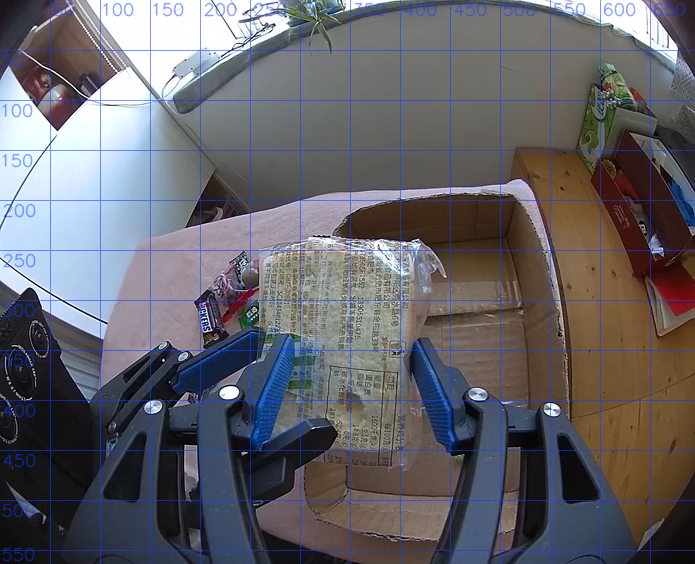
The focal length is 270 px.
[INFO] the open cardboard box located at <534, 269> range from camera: 17.3 cm
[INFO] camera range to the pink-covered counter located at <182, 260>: 40.8 cm
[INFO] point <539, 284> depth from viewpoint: 16.6 cm
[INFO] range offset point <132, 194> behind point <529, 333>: 33.4 cm
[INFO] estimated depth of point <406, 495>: 16.0 cm
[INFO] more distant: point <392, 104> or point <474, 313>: point <392, 104>
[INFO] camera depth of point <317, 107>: 57.4 cm
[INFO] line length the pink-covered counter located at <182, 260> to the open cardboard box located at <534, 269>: 49.8 cm
